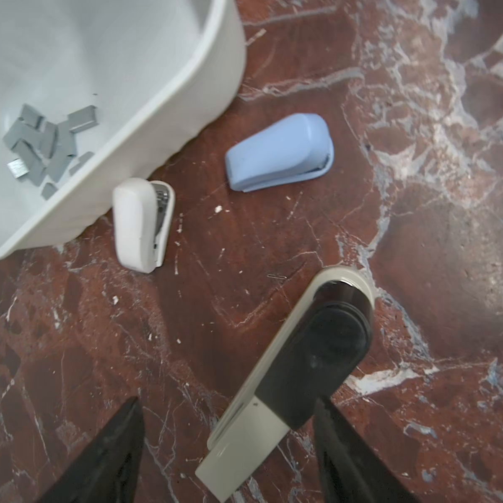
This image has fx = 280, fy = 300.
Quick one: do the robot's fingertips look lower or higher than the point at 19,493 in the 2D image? The robot's fingertips are higher in the 2D image.
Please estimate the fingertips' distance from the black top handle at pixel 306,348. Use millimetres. About 47 millimetres straight-line.
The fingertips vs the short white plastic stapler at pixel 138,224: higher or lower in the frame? In the frame, the fingertips appear lower than the short white plastic stapler at pixel 138,224.
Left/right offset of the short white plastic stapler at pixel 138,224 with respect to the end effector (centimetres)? It comes to 5.6 centimetres to the left.
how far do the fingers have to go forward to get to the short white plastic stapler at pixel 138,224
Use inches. Roughly 4.3 inches ahead of the tips.
